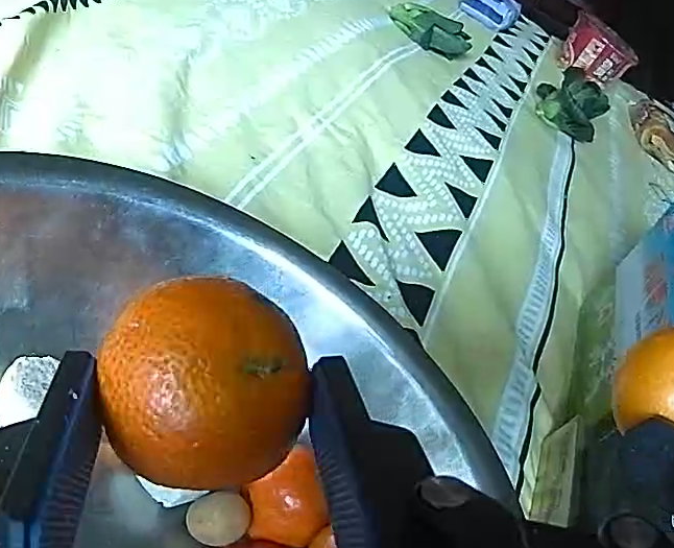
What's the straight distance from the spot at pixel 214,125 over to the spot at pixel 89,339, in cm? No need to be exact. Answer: approx. 23 centimeters
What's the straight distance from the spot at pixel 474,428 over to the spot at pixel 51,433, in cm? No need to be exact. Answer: approx. 21 centimeters
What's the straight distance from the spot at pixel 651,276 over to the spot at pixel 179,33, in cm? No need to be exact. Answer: approx. 43 centimeters
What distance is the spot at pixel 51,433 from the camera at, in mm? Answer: approx. 86 millimeters
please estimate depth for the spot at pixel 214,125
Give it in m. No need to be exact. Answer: approx. 0.45 meters
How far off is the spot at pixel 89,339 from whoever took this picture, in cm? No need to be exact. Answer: approx. 26 centimeters
